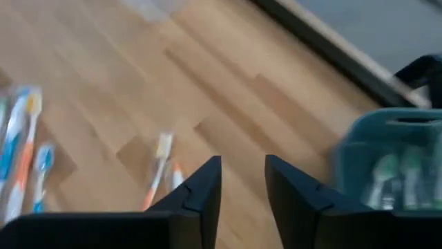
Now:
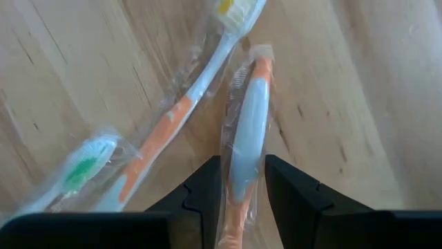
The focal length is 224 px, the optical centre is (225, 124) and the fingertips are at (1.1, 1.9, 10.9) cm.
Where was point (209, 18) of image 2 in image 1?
[153, 156]
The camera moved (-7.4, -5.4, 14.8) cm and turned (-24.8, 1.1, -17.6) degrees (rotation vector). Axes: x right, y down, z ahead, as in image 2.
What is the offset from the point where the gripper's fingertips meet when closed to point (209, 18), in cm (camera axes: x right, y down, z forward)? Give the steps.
Match in image 1: (153, 156)
Lens distortion: small
Corrected for the turn = (153, 156) rotated by (24.8, -1.1, 17.6) degrees = (153, 32)
Parallax in x = 153 - 209 = -56 px
Pixels from centre = 153 - 225 = -72 px
Depth = (focal length * move right - pixels from centre * move ahead) / parallax = (224 * (-7.4) - (-72) * 14.8) / (-56) = (-1657.6 - (-1065.6)) / (-56) = -592 / (-56) = 10.6 cm
Right of the camera = (x - centre x) * depth / focal length = (209 - 225) * 10.6 / 224 = -0.8 cm
Down from the camera = (y - centre y) * depth / focal length = (18 - 124) * 10.6 / 224 = -5.0 cm
From the fingertips = (right, down, depth) - fingertips = (-0.8, -5.0, 10.6) - (1.1, 1.9, 10.9) = (-1.9, -6.9, -0.3) cm
Between the fingers? no
